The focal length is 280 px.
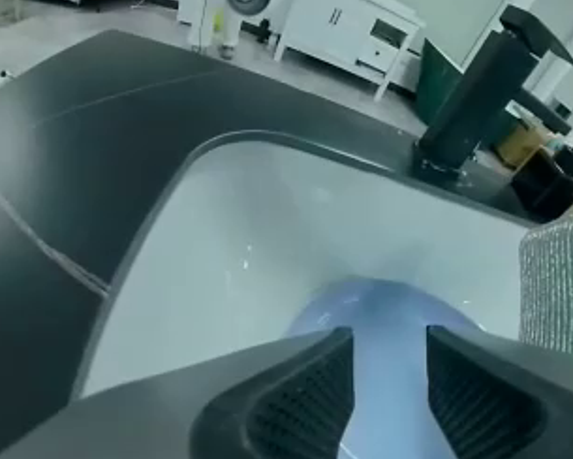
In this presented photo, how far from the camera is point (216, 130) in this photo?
218 mm

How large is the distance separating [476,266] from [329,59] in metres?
2.25

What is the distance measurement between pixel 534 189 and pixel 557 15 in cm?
338.4

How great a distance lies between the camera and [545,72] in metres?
1.97

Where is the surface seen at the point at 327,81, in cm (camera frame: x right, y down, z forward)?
(28.0, -120.0, 213.1)

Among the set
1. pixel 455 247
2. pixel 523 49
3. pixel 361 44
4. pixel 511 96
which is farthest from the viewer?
pixel 361 44

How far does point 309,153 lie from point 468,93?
158 millimetres

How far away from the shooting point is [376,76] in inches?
80.91

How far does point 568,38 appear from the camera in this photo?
1596 millimetres

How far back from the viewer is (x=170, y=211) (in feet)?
0.63

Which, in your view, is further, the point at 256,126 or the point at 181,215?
the point at 256,126

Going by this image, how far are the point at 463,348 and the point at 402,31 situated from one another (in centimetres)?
240.6

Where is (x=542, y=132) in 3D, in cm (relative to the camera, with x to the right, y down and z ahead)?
(238.9, -91.4, 185.8)

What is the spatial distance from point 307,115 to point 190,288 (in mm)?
181

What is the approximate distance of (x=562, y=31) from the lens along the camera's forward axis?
157.3 centimetres

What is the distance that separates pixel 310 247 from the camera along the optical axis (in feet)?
0.92

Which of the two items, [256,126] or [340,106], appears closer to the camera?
[256,126]

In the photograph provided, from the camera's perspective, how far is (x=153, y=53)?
0.871 feet

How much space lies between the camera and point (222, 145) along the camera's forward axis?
0.735 ft

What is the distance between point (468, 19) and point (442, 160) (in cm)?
294.3

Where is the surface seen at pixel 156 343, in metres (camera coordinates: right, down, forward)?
(-0.066, 0.056, 0.144)

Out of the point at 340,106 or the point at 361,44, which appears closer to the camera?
the point at 340,106

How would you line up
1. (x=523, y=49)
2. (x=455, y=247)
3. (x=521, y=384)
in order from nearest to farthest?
(x=521, y=384) < (x=523, y=49) < (x=455, y=247)
